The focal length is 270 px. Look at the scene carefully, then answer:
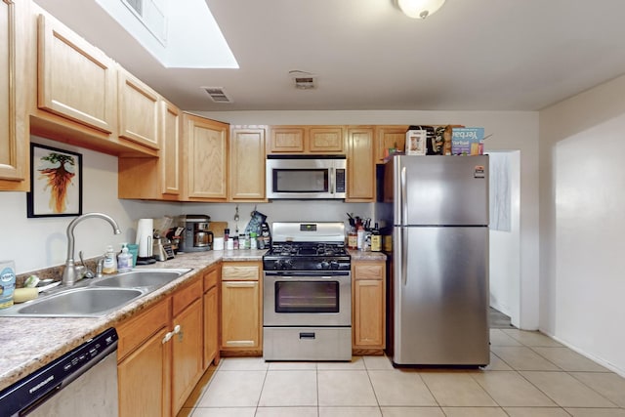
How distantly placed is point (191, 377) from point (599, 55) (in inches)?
143

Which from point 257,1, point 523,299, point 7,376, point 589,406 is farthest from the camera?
point 523,299

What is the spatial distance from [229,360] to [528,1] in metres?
3.23

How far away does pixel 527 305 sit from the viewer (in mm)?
3027

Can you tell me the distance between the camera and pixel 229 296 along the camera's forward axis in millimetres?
2438

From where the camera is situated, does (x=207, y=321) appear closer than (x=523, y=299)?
Yes

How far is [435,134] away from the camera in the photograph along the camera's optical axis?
8.05 feet

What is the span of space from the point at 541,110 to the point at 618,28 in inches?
59.0

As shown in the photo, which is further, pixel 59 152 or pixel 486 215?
pixel 486 215

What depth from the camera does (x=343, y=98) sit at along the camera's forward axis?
2693 millimetres

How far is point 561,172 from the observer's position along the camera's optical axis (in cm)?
276

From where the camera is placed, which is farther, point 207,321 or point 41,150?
point 207,321

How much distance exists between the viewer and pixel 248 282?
2.45m

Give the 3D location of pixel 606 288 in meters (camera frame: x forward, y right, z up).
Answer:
(2.31, 2.48, -0.67)

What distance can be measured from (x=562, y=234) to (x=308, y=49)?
2.98m

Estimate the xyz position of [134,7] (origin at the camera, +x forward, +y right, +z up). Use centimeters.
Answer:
(170, -110, 125)

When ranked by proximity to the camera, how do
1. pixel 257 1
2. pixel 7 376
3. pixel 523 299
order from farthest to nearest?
1. pixel 523 299
2. pixel 257 1
3. pixel 7 376

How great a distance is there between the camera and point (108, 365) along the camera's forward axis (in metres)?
1.09

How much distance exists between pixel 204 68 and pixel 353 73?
45.8 inches

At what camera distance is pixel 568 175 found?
8.77ft

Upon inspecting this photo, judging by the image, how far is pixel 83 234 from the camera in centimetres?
183

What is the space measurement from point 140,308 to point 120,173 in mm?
1336

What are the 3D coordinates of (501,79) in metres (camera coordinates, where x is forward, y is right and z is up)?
(2.33, 1.60, 1.09)
